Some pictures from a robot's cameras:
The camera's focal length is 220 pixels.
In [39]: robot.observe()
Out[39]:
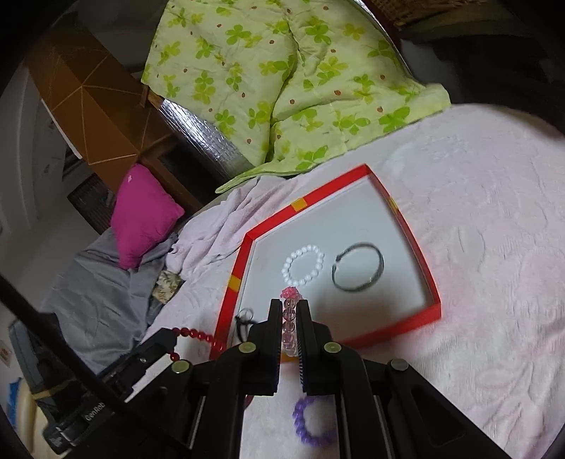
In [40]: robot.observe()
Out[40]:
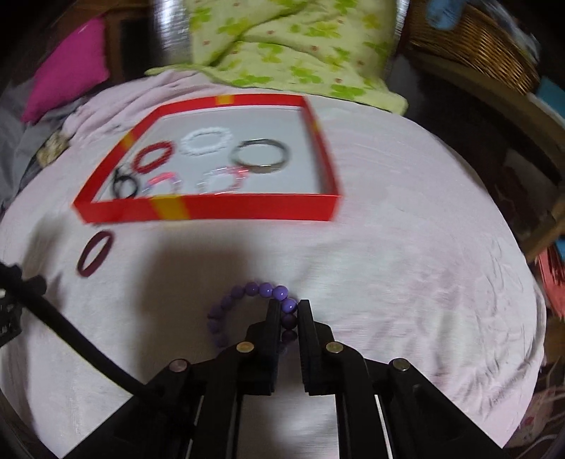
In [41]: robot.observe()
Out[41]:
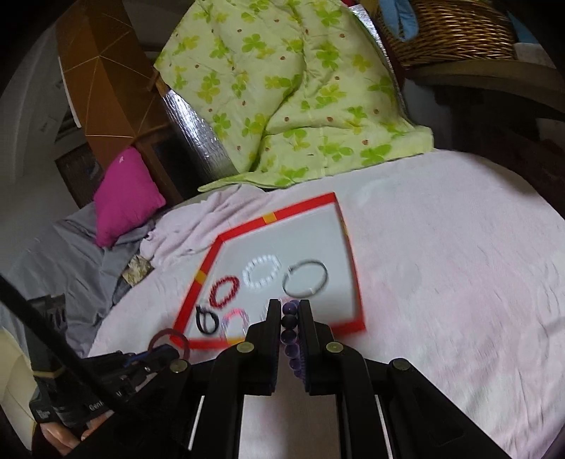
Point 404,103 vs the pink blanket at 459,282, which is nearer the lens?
pink blanket at 459,282
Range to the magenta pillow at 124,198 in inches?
26.8
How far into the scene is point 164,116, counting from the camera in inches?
32.5
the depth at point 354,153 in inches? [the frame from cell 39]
18.2
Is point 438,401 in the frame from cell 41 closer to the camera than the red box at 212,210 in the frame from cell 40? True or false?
true
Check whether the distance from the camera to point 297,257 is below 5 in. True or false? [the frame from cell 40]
false
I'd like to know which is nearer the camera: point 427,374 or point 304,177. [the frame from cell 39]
point 427,374
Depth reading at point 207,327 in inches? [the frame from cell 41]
11.4
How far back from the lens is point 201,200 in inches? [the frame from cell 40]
6.0
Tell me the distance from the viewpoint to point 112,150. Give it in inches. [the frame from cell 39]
28.0
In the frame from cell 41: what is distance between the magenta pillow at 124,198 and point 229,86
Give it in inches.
24.4
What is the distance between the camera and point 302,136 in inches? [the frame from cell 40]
10.3
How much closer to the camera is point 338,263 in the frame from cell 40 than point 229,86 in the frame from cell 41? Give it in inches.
20.0
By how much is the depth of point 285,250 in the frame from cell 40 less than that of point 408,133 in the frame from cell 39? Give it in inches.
8.2
